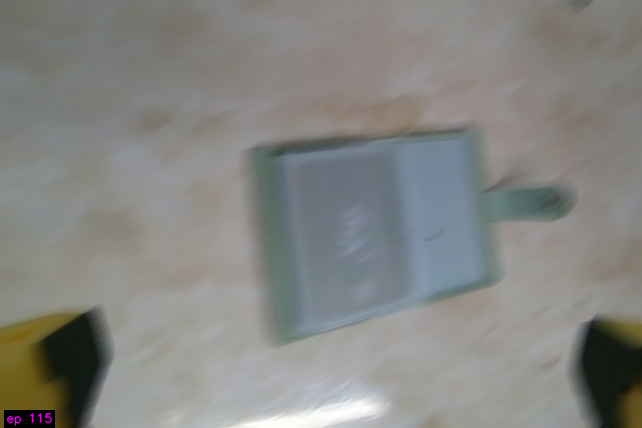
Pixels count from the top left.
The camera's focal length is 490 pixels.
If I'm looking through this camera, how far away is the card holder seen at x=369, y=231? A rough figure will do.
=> Around 279 mm.
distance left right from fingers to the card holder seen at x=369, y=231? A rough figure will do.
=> Around 16 mm to the right.
